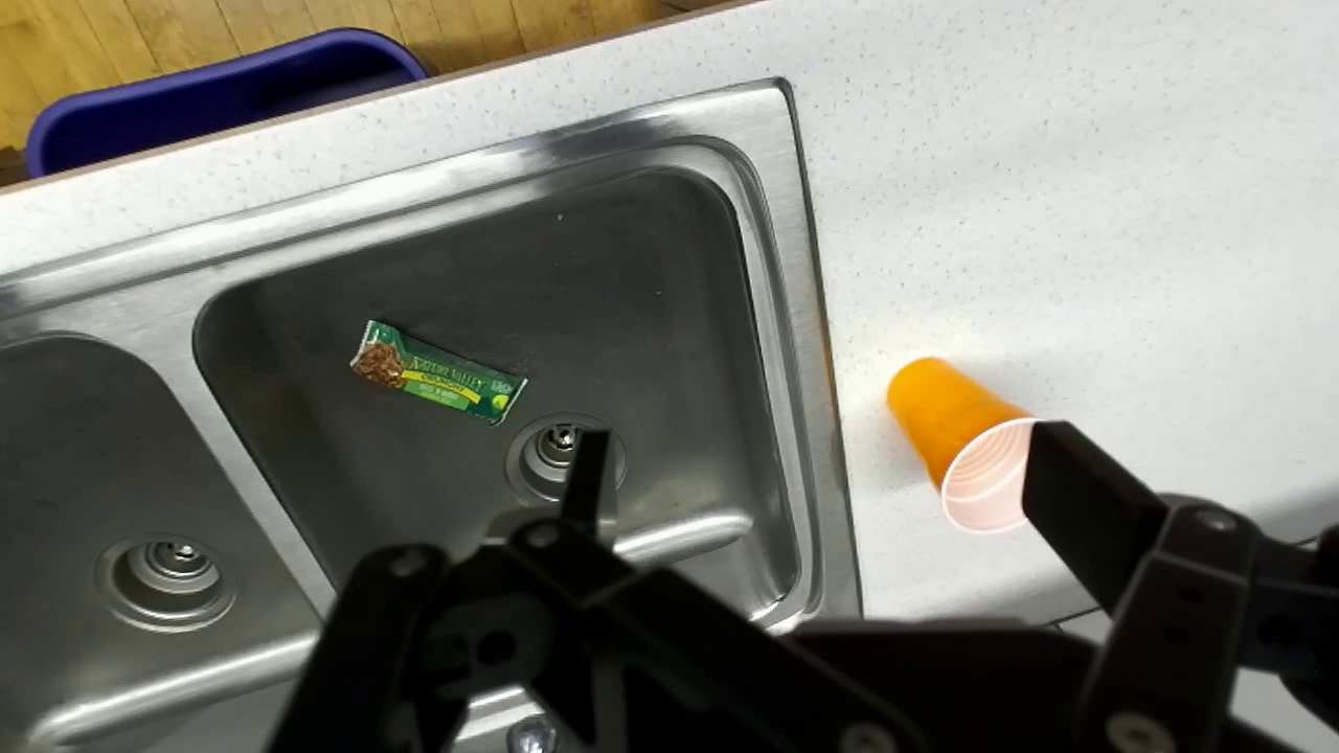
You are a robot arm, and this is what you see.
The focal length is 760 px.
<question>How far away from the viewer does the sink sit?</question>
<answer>55 cm</answer>
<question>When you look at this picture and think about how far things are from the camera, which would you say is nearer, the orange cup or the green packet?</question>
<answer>The orange cup</answer>
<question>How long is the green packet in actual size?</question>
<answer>13 cm</answer>
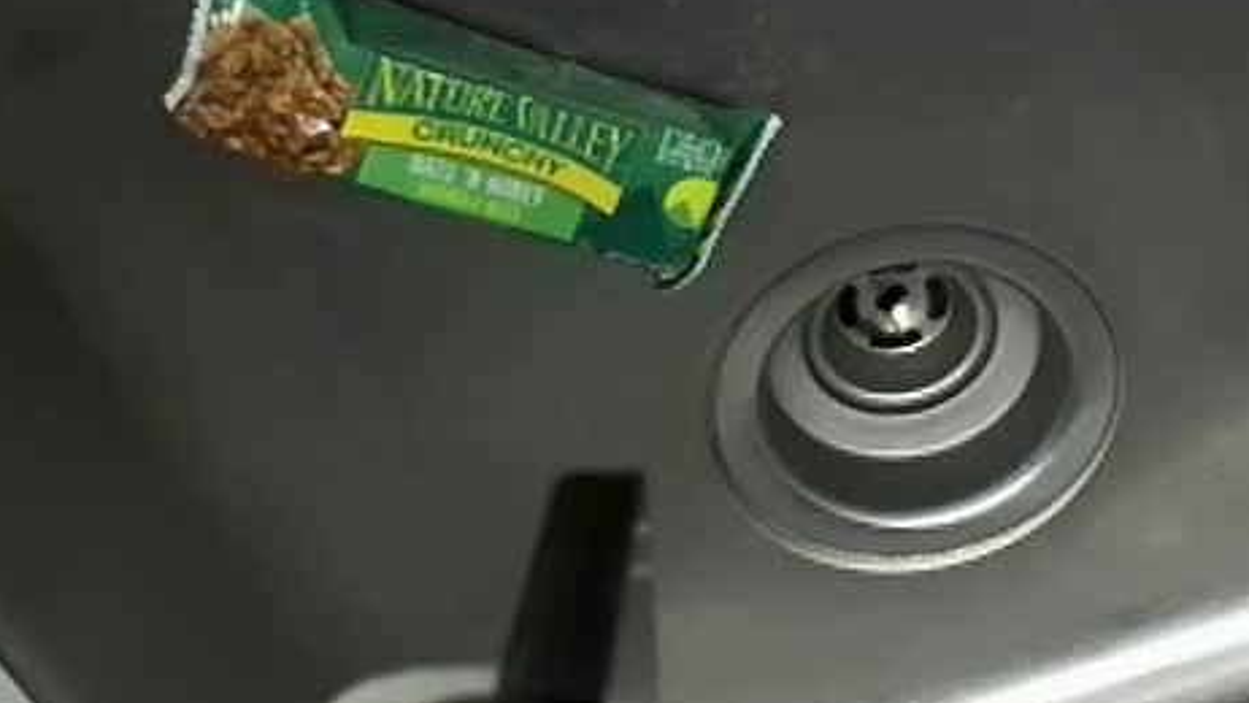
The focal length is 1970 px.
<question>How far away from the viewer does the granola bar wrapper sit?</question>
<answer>45 cm</answer>
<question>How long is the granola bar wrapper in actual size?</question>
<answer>13 cm</answer>
